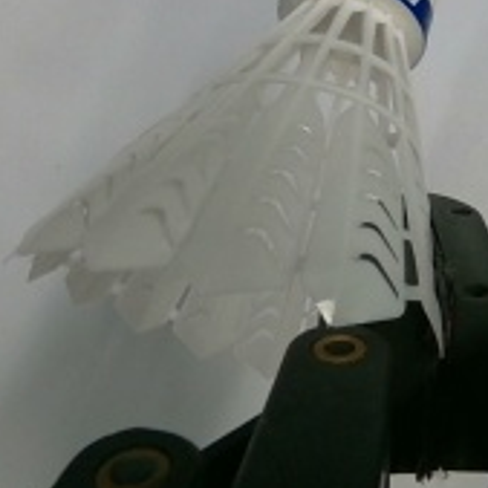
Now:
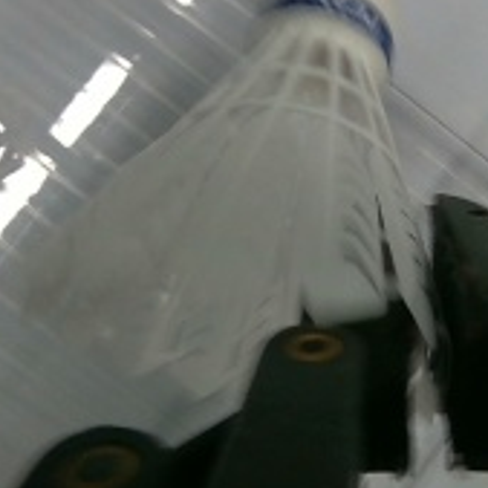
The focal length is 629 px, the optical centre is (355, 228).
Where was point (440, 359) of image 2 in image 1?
on the gripper
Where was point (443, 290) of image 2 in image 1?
on the gripper
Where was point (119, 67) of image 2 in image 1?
out of view
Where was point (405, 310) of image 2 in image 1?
on the gripper
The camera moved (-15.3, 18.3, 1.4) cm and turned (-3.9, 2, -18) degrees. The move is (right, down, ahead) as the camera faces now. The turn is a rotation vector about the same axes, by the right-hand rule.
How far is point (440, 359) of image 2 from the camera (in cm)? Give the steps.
Match in image 1: it moves with the camera, so can't triangulate
Depth ≈ 8.6 cm
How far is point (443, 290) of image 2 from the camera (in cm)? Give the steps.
Match in image 1: it moves with the camera, so can't triangulate
Depth ≈ 9.2 cm
